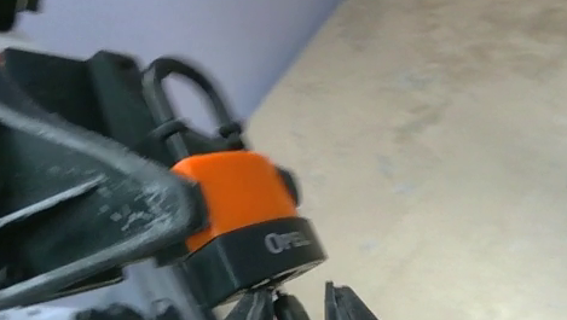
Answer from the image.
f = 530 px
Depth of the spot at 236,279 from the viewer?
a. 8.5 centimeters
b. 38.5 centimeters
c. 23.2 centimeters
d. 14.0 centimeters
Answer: d.
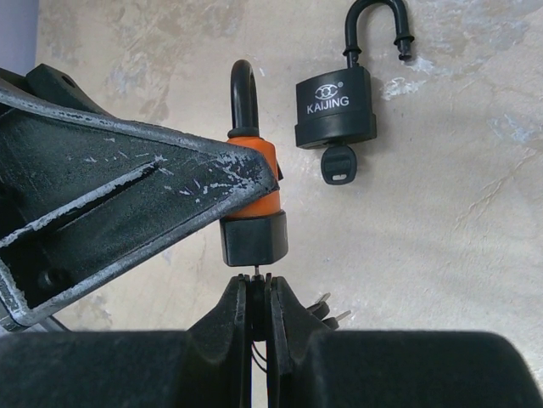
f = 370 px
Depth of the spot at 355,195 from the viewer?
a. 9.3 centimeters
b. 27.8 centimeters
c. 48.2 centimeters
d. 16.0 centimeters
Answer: b.
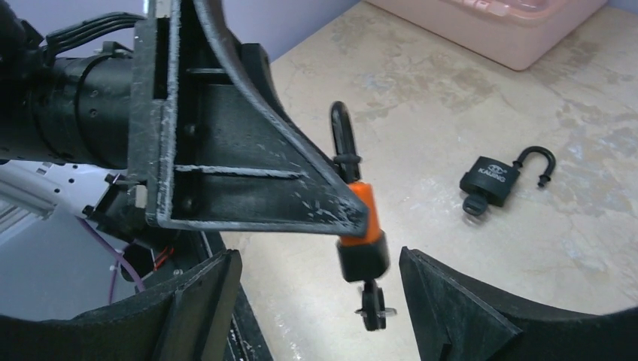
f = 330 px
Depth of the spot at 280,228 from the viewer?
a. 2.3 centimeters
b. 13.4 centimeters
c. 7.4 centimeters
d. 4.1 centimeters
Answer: b.
